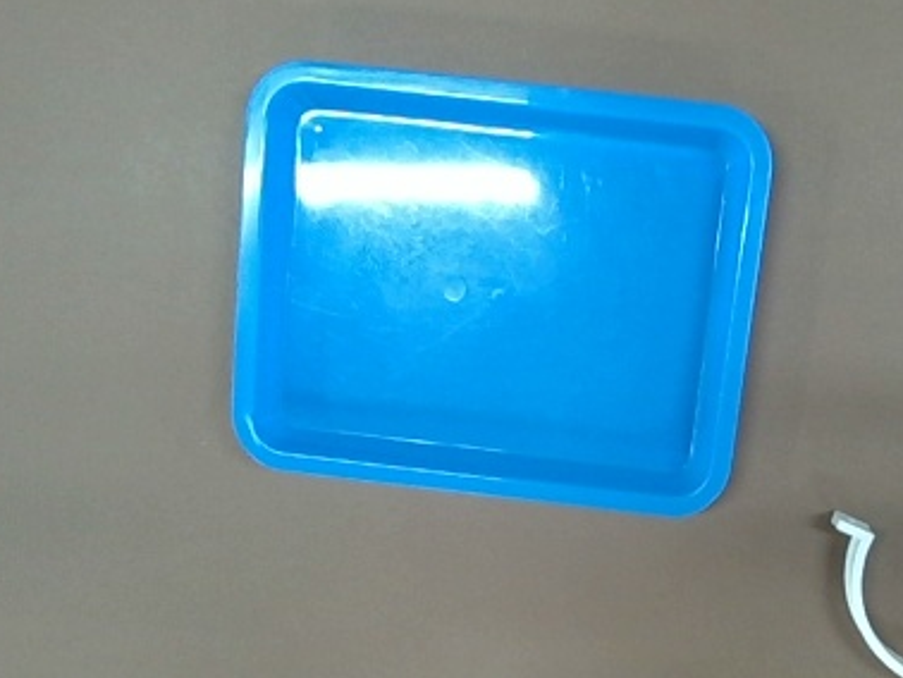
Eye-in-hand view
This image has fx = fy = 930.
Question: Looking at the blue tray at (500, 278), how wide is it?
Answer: 33.0 centimeters

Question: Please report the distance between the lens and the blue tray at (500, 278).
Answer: 61.9 centimeters

